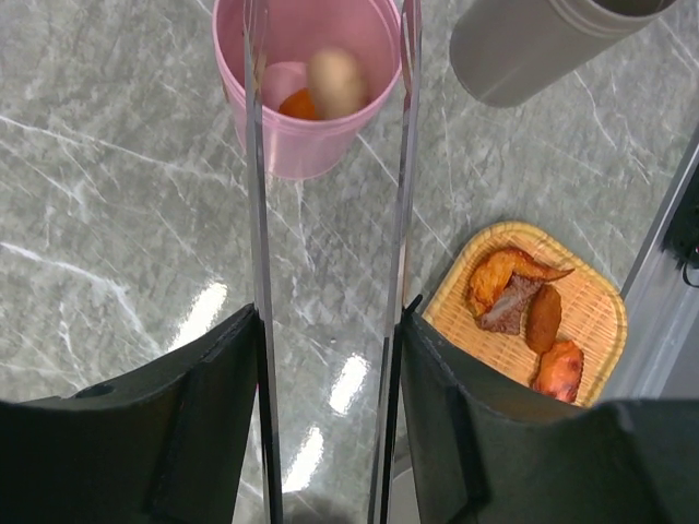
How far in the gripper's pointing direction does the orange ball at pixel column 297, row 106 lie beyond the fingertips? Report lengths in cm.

24.3 cm

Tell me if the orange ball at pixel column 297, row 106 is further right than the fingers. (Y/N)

N

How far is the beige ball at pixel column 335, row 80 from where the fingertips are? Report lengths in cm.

21.3 cm

